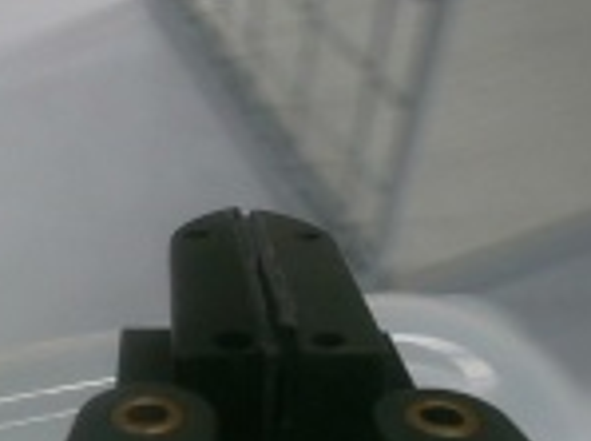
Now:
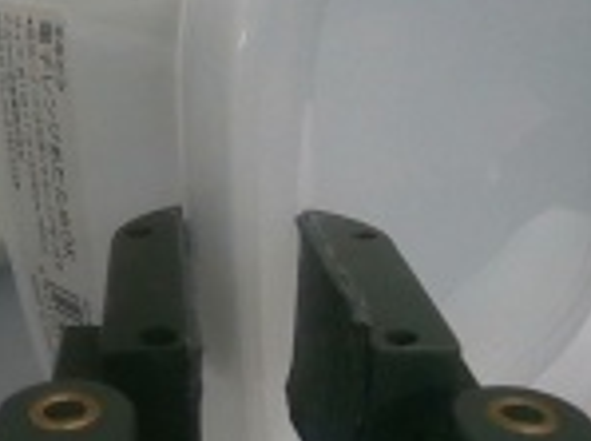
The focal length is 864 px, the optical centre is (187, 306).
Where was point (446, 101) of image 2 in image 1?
out of view
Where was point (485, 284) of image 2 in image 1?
out of view
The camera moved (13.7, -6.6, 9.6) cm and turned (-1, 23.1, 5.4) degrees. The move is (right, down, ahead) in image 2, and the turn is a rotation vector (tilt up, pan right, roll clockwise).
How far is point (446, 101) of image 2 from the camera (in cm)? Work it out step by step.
Match in image 1: out of view, so can't triangulate
Estimated depth ≈ 15.9 cm
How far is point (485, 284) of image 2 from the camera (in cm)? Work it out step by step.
Match in image 1: out of view, so can't triangulate
Estimated depth ≈ 18.4 cm
